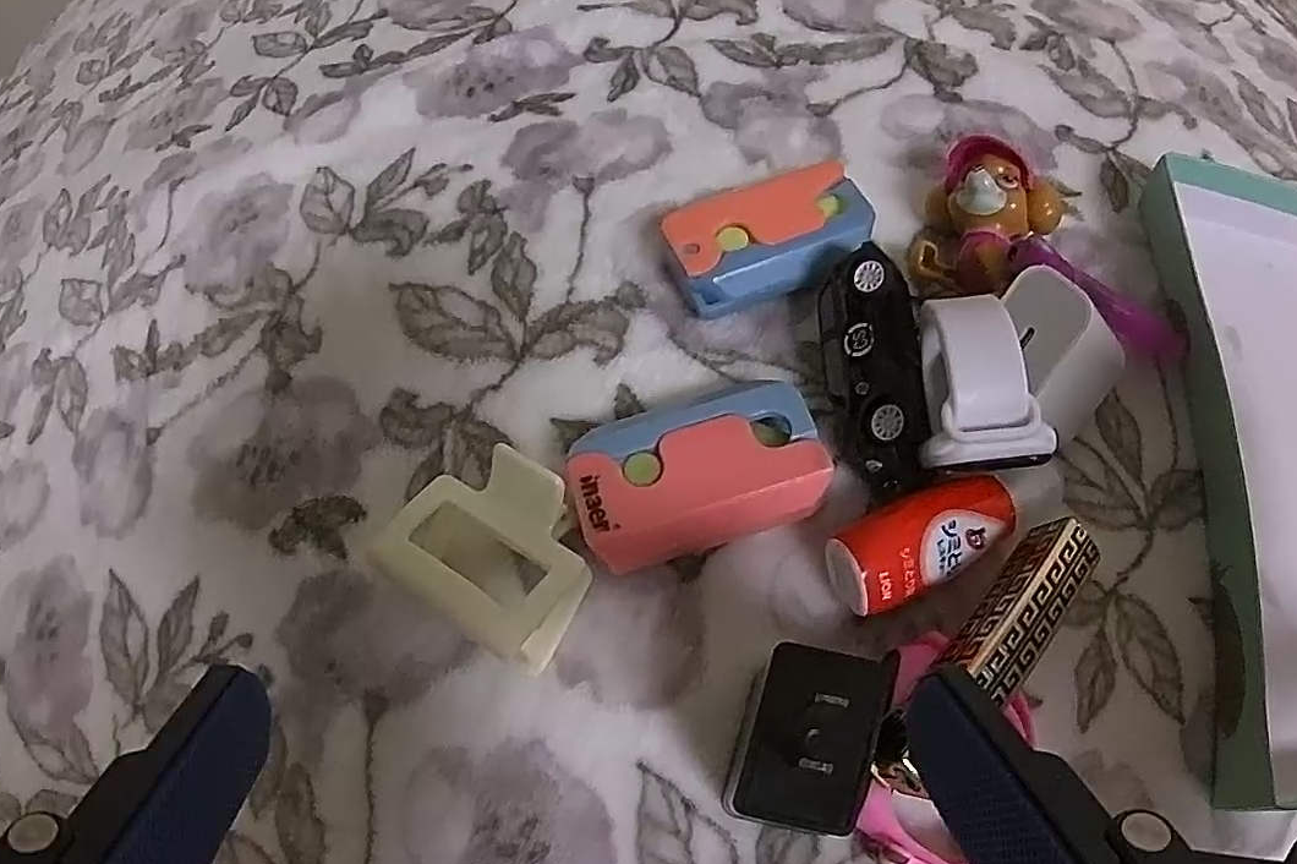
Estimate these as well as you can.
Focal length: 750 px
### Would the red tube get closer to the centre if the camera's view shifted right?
yes

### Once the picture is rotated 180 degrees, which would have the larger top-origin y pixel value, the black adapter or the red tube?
the red tube

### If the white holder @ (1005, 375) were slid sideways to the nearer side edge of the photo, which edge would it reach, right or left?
right

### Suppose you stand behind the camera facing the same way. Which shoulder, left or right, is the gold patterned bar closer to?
right

